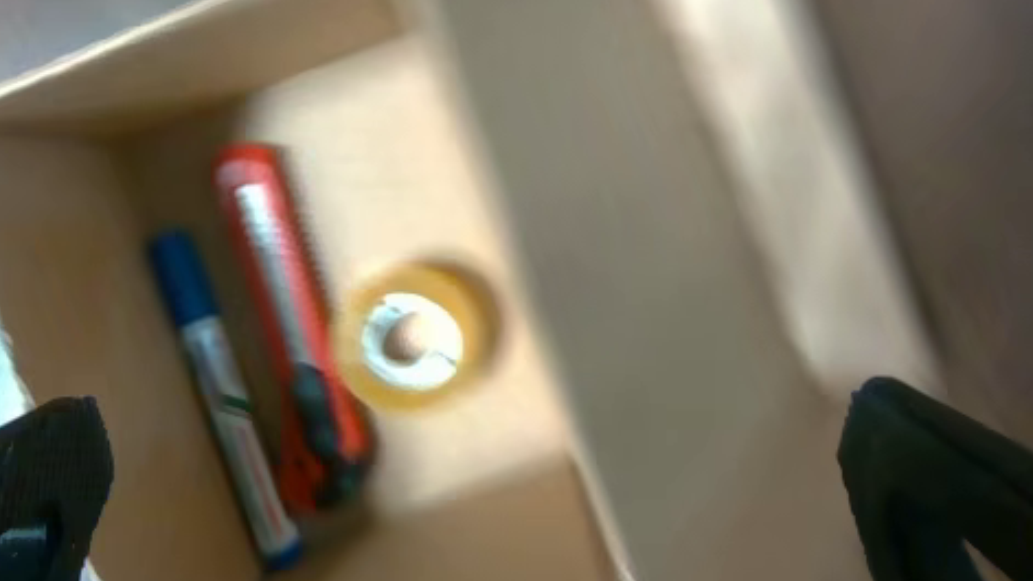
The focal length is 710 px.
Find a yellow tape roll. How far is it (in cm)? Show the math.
Position in the image: (409, 332)
Endpoints: (341, 377), (485, 297)
Span in pixels = √((485 - 341)² + (377 - 297)²) = 165 px
Physical span ≈ 6.5 cm
Distance from the camera = focal length · physical span / span in pixels = 710 · 6.5 / 165 = 28.0 cm
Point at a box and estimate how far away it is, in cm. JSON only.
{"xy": [527, 69], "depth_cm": 22.3}
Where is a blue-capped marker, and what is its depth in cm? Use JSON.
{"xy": [176, 261], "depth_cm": 28.7}
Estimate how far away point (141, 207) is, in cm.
29.2
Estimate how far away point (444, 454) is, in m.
0.285
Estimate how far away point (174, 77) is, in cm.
23.4
